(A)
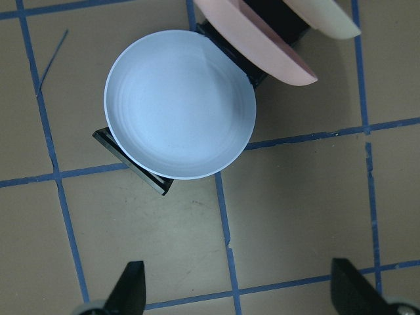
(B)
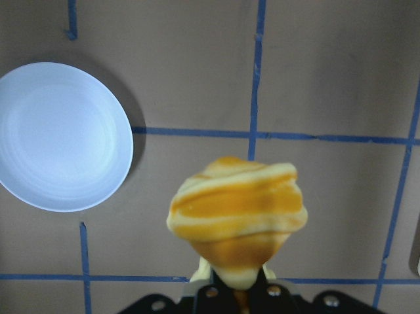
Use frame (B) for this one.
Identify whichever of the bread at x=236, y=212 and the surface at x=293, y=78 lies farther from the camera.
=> The surface at x=293, y=78.
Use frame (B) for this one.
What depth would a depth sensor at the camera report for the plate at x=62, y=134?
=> Somewhere near 42.6 cm.
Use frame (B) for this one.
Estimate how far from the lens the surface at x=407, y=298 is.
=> Close to 52.7 cm.
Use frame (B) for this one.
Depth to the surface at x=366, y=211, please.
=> The depth is 48.2 cm.
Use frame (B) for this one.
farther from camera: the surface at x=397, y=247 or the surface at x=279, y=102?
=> The more distant is the surface at x=397, y=247.
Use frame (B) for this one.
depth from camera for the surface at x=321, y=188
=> Depth: 46.8 cm.
